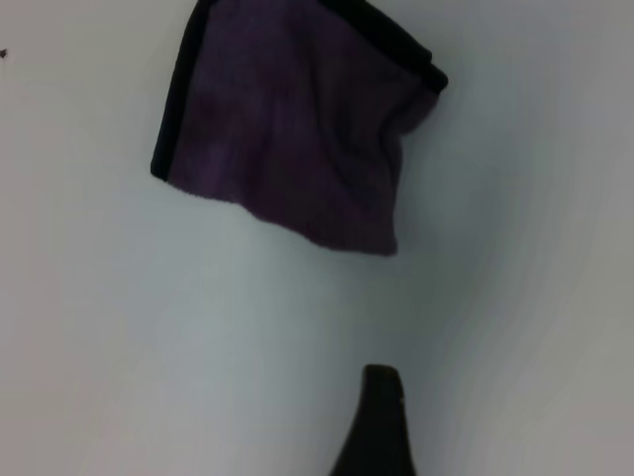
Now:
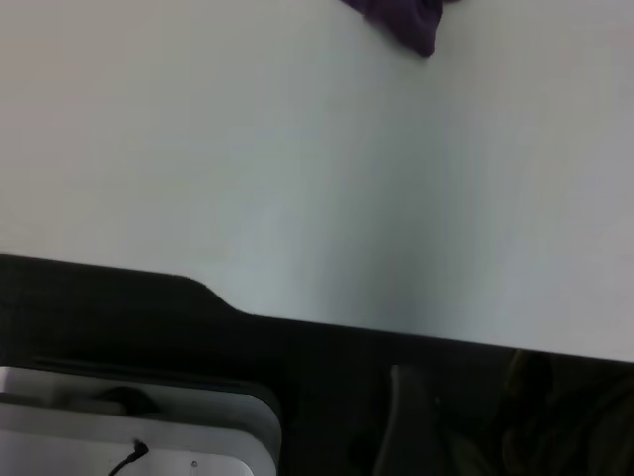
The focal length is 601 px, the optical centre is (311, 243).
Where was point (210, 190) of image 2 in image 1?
[96, 418]
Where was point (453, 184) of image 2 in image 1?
[474, 445]
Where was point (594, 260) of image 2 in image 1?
out of view
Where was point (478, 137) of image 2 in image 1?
[524, 380]
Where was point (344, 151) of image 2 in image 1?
[317, 378]
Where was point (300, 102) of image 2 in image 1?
[258, 298]
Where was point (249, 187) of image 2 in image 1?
[159, 419]
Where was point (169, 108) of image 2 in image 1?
[40, 285]
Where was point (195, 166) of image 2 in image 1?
[75, 378]
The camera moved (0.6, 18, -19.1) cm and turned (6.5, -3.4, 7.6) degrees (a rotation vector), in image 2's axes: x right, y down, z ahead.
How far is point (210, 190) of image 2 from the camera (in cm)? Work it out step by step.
Match in image 1: (96, 418)
Lens distortion: small
Without the rotation = (96, 418) rotated by (-6.5, 3.4, -7.6) degrees = (157, 516)
Disparity in y = 516 − 190 = 326 px
Pixels from centre = 516 − 243 = 273 px
Depth = (focal length × move down − pixels from centre × move ahead) ÷ disparity = (601 × 18 − 273 × (-19.1)) ÷ 326 = (10818 − (-5214.3)) ÷ 326 = 16032.3 ÷ 326 = 49.2 cm
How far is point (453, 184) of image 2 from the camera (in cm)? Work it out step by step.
Match in image 1: (474, 445)
Lens distortion: small
Without the rotation = (474, 445) rotated by (-6.5, 3.4, -7.6) degrees = (553, 501)
Disparity in y = 501 − 184 = 317 px
Pixels from centre = 501 − 243 = 258 px
Depth = (focal length × move down − pixels from centre × move ahead) ÷ disparity = (601 × 18 − 258 × (-19.1)) ÷ 317 = (10818 − (-4927.8)) ÷ 317 = 15745.8 ÷ 317 = 49.7 cm
